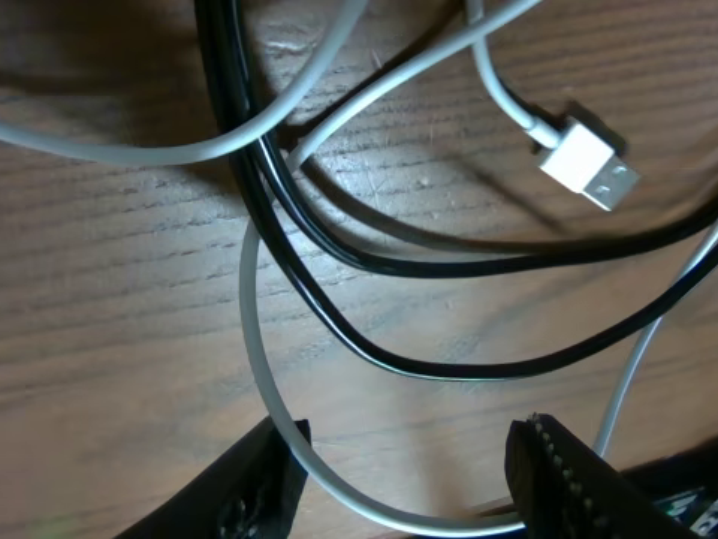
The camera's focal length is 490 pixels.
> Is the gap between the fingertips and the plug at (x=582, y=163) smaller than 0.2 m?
yes
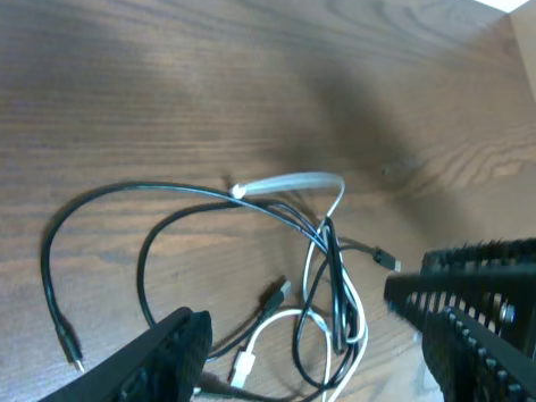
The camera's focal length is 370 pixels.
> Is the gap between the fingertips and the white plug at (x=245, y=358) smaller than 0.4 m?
yes
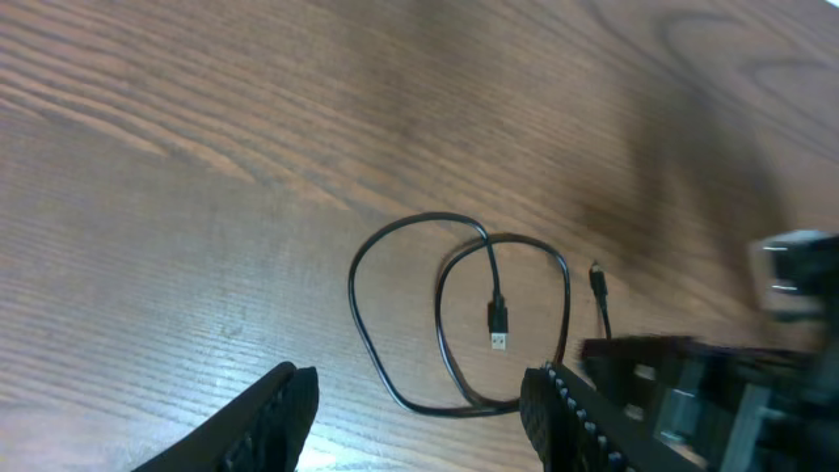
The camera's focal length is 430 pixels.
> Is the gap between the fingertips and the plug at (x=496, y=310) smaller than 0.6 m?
yes
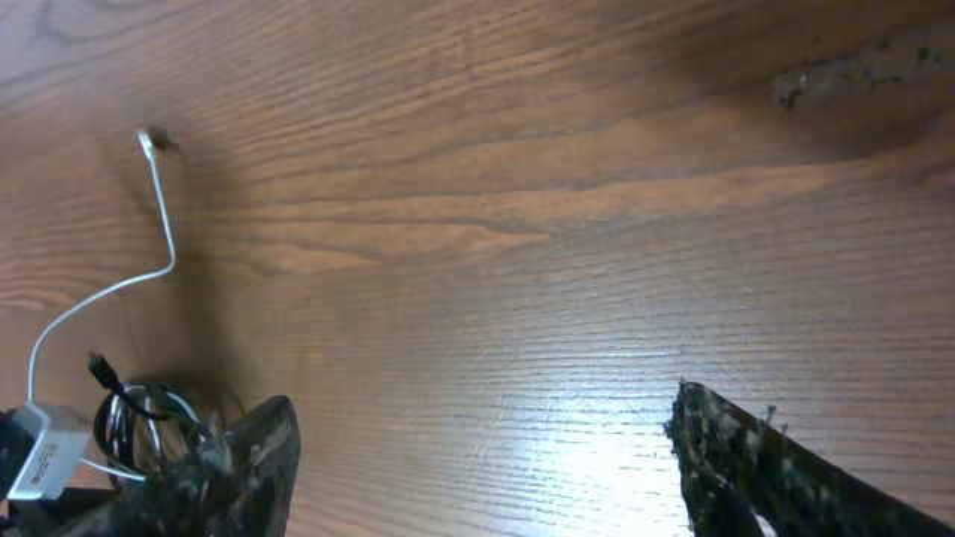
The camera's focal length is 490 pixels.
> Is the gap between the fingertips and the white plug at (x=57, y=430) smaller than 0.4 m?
yes
